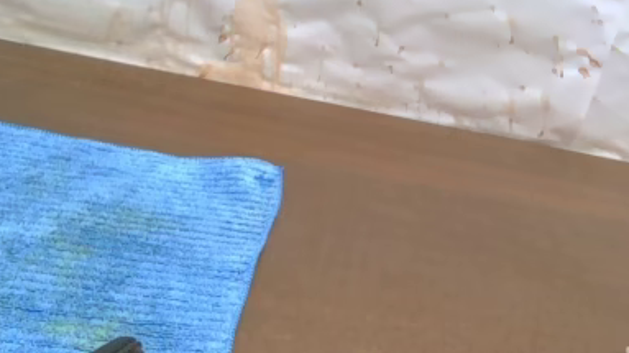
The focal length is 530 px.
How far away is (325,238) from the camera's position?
40.2 cm

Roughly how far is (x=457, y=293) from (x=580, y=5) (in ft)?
1.212

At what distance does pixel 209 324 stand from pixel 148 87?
332 mm

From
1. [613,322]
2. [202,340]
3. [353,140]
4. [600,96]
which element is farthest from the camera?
[600,96]

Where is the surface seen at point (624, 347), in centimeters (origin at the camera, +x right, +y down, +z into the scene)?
(21.5, 11.9, 34.4)

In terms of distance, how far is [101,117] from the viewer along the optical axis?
508 mm

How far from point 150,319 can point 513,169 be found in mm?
392

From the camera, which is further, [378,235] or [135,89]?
[135,89]

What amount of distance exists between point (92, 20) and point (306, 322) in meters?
0.446

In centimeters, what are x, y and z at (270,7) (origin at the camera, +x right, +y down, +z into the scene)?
(-4.6, -18.3, 58.6)

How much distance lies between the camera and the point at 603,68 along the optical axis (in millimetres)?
570

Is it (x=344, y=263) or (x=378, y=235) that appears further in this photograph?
(x=378, y=235)

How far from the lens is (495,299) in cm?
37.0

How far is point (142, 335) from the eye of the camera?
0.303 meters

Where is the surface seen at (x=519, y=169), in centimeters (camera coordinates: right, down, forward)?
(22.0, -0.7, 54.9)

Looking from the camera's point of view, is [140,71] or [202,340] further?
[140,71]

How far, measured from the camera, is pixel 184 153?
1.558 feet

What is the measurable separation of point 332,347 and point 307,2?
1.282ft

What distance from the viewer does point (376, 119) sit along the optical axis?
1.970 feet

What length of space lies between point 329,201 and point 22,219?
216 millimetres

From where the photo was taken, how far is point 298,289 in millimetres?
354

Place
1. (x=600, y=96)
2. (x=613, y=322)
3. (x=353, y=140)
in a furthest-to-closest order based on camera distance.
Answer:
(x=600, y=96), (x=353, y=140), (x=613, y=322)

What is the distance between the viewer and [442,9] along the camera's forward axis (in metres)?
0.564
